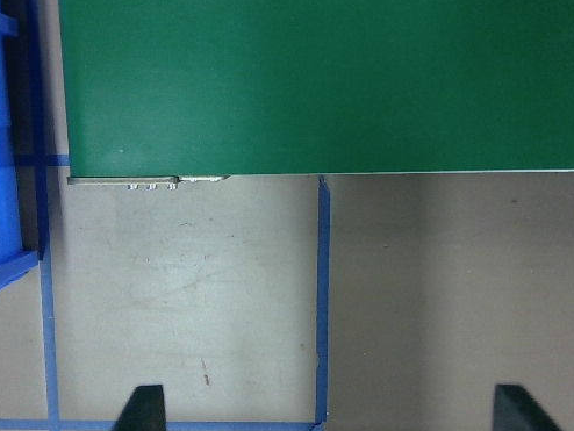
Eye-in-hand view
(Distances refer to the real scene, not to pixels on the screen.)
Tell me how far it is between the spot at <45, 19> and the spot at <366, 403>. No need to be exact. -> 43 centimetres
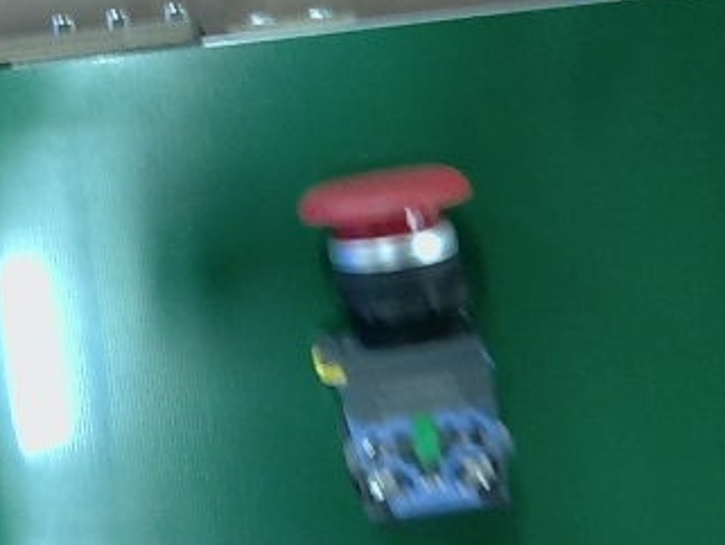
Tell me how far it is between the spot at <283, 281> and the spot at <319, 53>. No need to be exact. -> 6 centimetres
